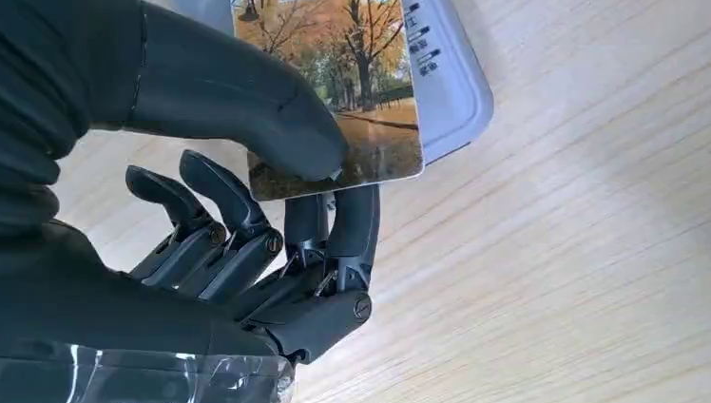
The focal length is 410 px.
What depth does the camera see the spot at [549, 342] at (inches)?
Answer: Somewhere near 7.5 inches.
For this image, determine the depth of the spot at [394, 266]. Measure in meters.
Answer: It's 0.184 meters away.
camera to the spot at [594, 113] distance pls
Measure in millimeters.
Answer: Maybe 156 millimeters.
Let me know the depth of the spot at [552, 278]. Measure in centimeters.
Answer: I'd estimate 18.0 centimeters.
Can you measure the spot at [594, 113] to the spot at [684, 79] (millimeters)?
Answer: roughly 30 millimeters
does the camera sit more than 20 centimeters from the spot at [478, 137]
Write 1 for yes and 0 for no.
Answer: 0
